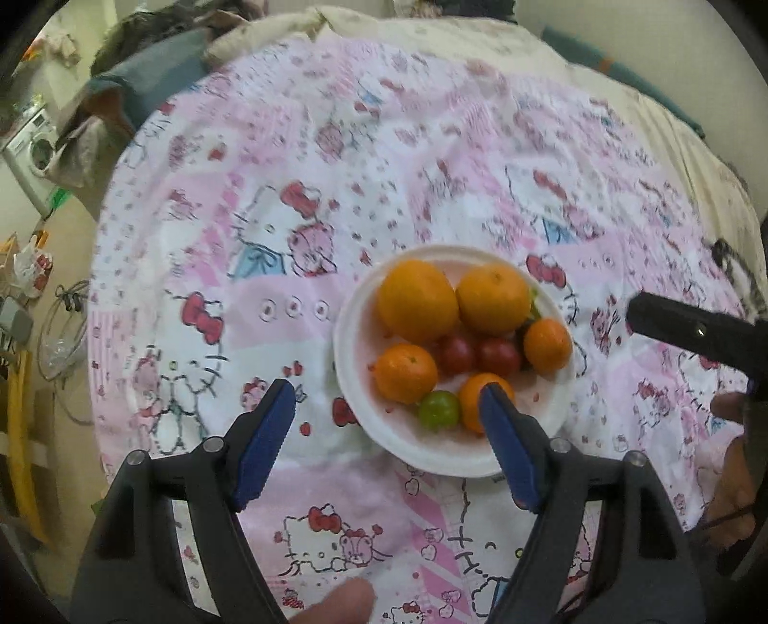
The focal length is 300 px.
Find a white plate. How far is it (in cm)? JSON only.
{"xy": [457, 451], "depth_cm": 18.5}
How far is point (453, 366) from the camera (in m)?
0.21
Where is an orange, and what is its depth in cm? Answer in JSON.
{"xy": [494, 295], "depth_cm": 21.1}
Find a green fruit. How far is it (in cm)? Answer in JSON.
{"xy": [438, 408], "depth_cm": 18.9}
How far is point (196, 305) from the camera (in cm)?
21.0
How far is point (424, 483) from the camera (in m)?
0.19
